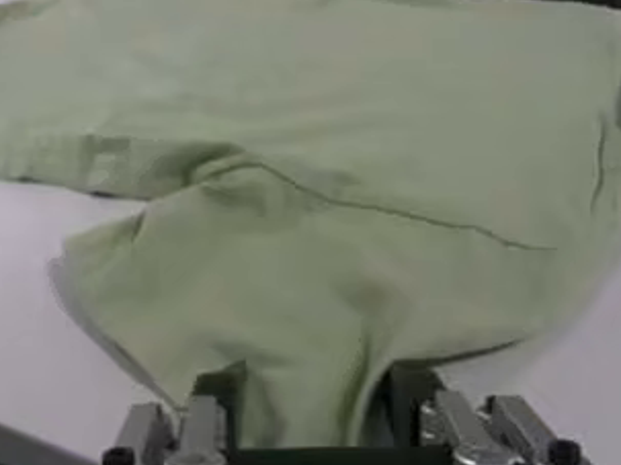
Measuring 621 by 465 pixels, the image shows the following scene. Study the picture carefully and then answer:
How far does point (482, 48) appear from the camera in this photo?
0.530 meters

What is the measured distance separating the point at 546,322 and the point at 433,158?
12.6 cm

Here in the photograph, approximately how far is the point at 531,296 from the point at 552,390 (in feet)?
0.153

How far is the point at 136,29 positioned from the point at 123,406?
42.0 cm

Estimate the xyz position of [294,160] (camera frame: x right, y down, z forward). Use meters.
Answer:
(-0.008, -0.036, 0.348)

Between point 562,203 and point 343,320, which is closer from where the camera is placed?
point 343,320

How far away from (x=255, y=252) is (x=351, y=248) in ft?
0.131

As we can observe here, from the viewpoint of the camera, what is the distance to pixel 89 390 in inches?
9.57

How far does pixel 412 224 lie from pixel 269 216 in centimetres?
6.4

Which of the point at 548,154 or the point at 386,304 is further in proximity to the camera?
the point at 548,154

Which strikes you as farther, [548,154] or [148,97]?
[148,97]

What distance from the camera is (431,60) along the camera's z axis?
1.670ft

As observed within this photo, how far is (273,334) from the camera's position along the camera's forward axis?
0.242 metres

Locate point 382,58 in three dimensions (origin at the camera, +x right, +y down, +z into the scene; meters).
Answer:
(0.053, -0.130, 0.510)

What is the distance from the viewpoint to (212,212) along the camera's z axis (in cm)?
30.0

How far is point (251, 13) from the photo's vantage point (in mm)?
602

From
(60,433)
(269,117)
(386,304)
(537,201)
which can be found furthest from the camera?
(269,117)

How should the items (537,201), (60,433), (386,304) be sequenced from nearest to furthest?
1. (60,433)
2. (386,304)
3. (537,201)

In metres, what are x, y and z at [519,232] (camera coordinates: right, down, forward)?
(0.095, 0.000, 0.309)

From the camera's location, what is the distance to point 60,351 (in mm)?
259

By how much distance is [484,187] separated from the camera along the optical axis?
34.2cm

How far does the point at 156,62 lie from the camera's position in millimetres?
508
